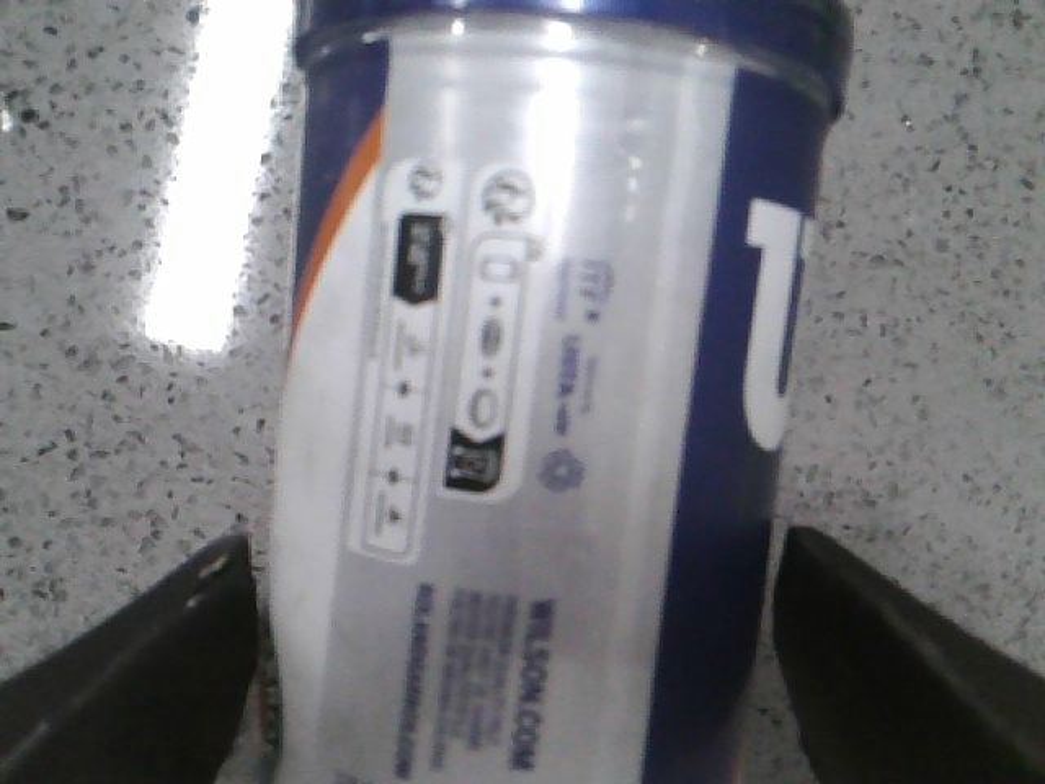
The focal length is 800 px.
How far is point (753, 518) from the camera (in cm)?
8.9
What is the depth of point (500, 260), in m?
0.078
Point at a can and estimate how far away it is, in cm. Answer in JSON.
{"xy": [560, 191], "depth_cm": 7.7}
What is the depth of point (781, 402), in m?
0.090
